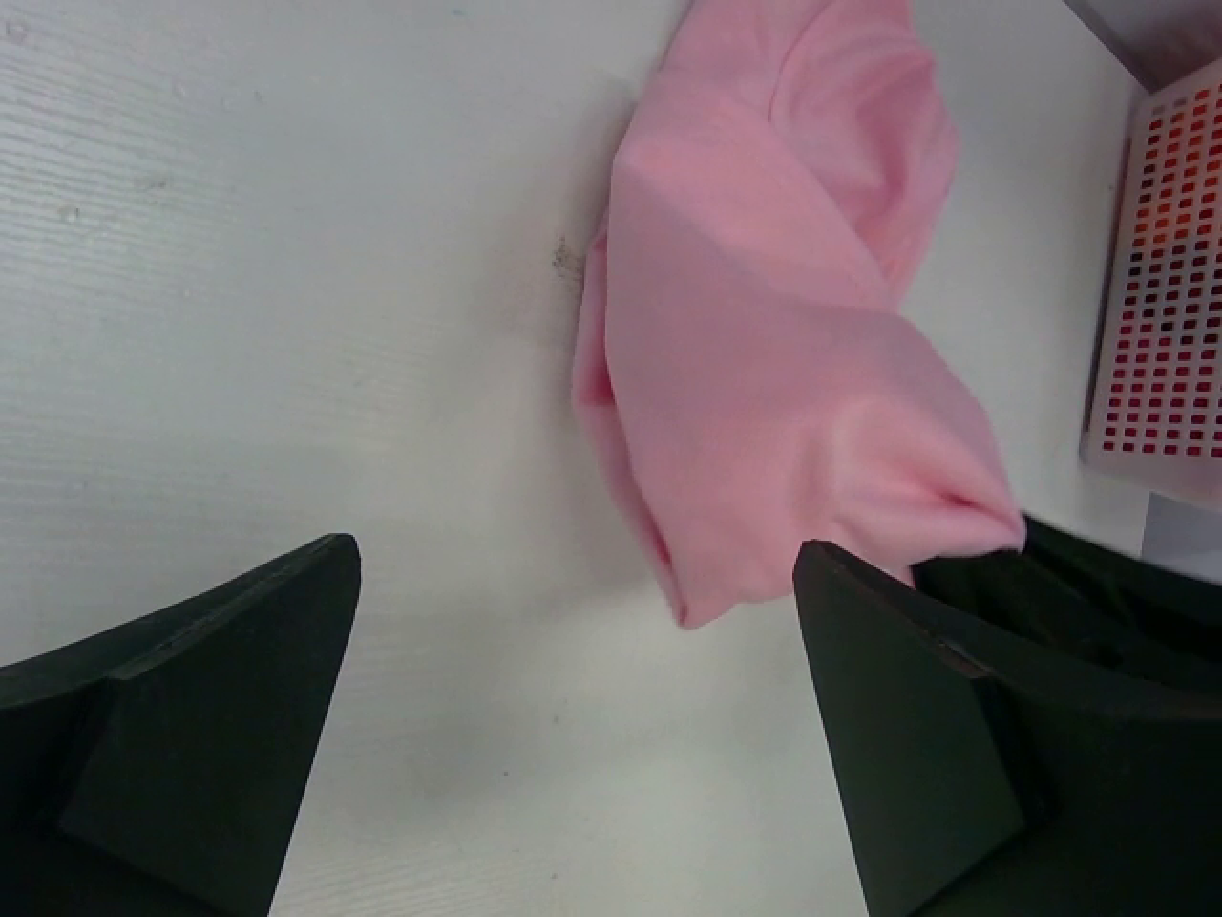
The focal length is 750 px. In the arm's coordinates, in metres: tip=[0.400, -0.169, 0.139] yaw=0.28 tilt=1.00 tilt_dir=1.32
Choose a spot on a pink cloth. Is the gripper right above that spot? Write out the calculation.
Pink cloth: pixel (766, 411)
Spot straight below the gripper: (365, 501)
Gap right in the picture: about 0.067 m
Gap up in the picture: about 0.028 m
Picture right, in the arm's axes = (cos(yaw), sin(yaw)) = (cos(0.28), sin(0.28)) = (0.961, 0.276)
Picture up, in the arm's axes = (-sin(yaw), cos(yaw)) = (-0.276, 0.961)
Move = gap right * picture right + gap up * picture up = 0.067 * (0.961, 0.276) + 0.028 * (-0.276, 0.961) = (0.057, 0.045) m
Goal = tip + move = (0.400, -0.169) + (0.057, 0.045) = (0.457, -0.124) m
Length of the move = sqrt(0.057^2 + 0.045^2) = 0.073 m
Lined up (within 0.02 m)? 0.073 >= 0.02, so no
